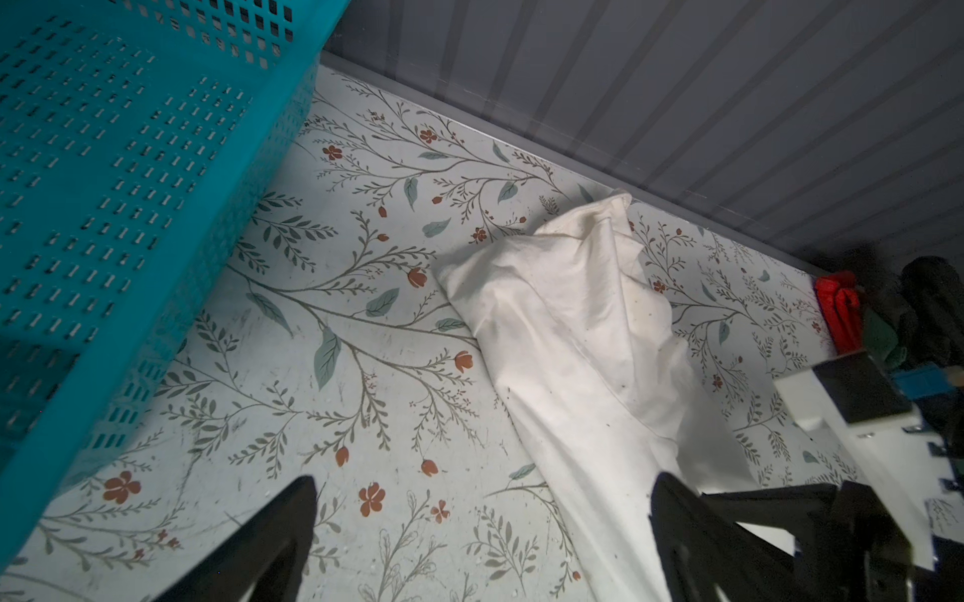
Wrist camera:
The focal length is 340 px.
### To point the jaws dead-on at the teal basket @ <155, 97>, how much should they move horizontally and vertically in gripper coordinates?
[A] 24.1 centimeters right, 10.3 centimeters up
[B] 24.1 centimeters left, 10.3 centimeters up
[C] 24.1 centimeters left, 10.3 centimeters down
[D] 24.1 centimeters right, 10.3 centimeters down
[B] 24.1 centimeters left, 10.3 centimeters up

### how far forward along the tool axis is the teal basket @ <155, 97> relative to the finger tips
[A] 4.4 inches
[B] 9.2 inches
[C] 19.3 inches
[B] 9.2 inches

